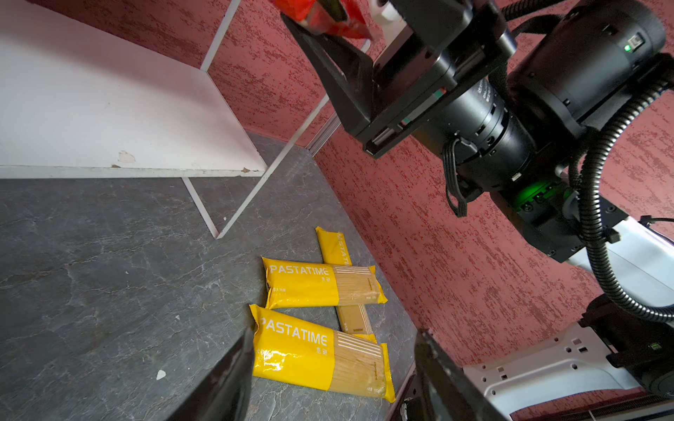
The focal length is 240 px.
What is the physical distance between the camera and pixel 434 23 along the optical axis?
4.26 inches

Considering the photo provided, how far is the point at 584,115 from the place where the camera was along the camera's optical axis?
0.15 meters

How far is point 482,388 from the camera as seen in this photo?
359 millimetres

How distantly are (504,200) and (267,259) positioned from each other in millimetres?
368

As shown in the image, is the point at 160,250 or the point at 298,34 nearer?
the point at 298,34

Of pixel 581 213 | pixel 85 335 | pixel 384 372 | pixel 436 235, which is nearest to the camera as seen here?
pixel 581 213

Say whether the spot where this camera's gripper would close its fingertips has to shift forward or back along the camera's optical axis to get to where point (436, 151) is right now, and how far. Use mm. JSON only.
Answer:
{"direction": "forward", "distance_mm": 80}

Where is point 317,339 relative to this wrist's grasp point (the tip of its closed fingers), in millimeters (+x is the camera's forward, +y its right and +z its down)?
(297, -28, 151)

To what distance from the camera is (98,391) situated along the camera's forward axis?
223 millimetres

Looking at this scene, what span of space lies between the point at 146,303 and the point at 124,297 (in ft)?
0.07

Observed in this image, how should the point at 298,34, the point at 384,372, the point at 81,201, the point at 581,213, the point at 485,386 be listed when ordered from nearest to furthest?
the point at 298,34 → the point at 581,213 → the point at 81,201 → the point at 485,386 → the point at 384,372

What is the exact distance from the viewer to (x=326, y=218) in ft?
2.32

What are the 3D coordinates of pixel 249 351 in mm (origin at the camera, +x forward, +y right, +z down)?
(88, -32, 49)

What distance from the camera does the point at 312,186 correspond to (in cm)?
76.0

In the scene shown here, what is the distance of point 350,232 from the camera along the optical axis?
758 mm

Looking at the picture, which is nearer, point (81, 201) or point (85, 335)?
point (85, 335)

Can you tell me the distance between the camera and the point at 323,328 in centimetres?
41.7

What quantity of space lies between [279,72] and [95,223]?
1.668 feet

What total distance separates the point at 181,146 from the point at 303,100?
0.56 metres

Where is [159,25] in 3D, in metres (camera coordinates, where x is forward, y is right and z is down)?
(0.426, -0.315, -0.310)

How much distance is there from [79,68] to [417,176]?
0.73 metres

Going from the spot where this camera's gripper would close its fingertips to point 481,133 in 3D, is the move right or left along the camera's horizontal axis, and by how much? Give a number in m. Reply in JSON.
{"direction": "right", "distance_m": 0.097}

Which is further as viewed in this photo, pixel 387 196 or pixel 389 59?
pixel 387 196

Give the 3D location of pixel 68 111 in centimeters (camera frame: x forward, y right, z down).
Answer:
(19.0, -21.4, -7.4)

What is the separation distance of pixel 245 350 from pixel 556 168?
8.94 inches

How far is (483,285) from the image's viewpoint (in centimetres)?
65.6

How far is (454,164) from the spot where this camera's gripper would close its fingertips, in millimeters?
143
